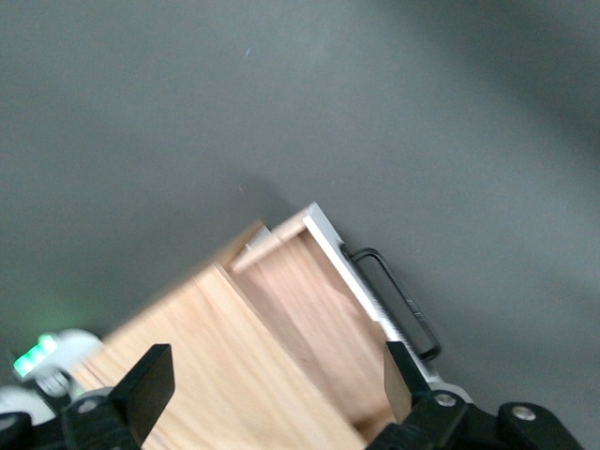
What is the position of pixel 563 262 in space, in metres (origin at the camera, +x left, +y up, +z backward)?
(-0.393, -0.050, -0.543)

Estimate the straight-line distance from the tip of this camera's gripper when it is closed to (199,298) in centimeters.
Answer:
26.2

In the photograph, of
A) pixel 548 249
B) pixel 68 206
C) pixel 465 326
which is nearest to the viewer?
pixel 548 249

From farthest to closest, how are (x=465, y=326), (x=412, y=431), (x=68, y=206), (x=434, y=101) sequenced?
(x=68, y=206) → (x=465, y=326) → (x=434, y=101) → (x=412, y=431)

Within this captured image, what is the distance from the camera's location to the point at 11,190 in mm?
638

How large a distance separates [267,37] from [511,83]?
1.125 ft

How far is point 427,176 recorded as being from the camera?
53.7 centimetres

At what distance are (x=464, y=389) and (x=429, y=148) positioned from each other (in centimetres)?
41.5

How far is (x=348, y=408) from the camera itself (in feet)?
1.69

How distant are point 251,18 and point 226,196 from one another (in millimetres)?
263

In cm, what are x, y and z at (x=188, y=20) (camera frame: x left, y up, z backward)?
(16.5, 30.3, -52.3)

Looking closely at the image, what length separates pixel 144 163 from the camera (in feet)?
1.94

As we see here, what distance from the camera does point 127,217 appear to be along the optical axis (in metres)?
0.62

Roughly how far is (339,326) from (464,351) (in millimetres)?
262

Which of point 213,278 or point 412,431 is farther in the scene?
point 213,278

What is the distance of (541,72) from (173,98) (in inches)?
20.57

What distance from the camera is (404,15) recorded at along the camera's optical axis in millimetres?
485

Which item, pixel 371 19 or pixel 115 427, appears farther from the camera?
pixel 371 19

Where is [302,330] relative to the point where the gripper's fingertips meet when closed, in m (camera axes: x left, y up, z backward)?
(-0.010, -0.075, -0.326)

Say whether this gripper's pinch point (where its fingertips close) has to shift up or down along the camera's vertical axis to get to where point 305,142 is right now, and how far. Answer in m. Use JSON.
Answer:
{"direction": "up", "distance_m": 0.193}

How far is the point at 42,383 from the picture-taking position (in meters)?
0.59

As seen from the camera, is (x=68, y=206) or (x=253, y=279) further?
(x=68, y=206)

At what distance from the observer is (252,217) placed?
59.1 centimetres

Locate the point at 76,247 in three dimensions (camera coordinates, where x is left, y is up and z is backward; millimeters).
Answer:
(409, -33, -651)

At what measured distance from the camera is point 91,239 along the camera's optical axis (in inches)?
25.31

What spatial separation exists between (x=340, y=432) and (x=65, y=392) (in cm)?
47.3

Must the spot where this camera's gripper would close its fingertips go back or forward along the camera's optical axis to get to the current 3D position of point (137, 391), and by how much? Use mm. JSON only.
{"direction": "back", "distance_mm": 46}
